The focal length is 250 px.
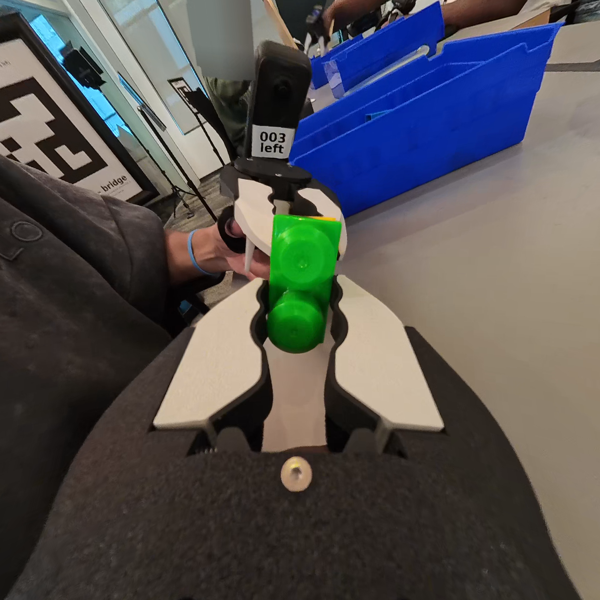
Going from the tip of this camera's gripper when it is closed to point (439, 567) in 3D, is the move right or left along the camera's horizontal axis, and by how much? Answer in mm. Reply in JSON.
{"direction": "right", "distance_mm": 22}

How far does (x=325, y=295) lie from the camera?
117mm

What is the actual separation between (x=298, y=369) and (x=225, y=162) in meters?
5.27

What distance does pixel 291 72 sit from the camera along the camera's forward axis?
0.635 ft

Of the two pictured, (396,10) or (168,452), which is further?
(396,10)

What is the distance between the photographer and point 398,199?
0.34 m

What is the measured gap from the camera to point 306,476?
0.166ft

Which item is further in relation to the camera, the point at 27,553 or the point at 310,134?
the point at 310,134

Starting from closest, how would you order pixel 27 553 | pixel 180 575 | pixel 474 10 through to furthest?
pixel 180 575, pixel 27 553, pixel 474 10

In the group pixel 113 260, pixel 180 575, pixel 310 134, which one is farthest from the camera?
pixel 310 134

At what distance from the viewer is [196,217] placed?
11.105ft

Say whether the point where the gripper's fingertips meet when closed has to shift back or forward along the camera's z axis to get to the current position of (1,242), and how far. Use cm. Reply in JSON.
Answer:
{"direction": "forward", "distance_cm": 8.9}

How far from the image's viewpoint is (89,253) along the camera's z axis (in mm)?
315

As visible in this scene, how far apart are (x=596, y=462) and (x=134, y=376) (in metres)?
0.38

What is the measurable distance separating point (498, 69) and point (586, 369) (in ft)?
0.97

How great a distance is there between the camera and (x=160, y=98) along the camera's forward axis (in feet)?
13.39

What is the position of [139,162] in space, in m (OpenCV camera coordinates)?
(-2.587, -2.224, 4.058)

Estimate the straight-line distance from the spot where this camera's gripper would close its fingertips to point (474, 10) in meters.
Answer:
1.23

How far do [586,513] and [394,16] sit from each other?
4.284 feet

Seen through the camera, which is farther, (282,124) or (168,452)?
(282,124)

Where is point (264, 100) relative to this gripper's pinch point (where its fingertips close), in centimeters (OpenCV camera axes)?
(-2.8, -15.4, 6.4)

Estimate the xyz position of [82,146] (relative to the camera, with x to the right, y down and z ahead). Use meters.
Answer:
(-0.423, -0.298, 0.489)

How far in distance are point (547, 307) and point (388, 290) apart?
0.11 meters

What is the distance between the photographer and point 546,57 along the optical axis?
0.25 m

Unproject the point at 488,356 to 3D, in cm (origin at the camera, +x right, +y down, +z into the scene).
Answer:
(12.4, 3.7, 16.6)

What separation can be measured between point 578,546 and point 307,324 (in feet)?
0.48

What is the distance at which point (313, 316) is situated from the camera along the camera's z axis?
10.3cm
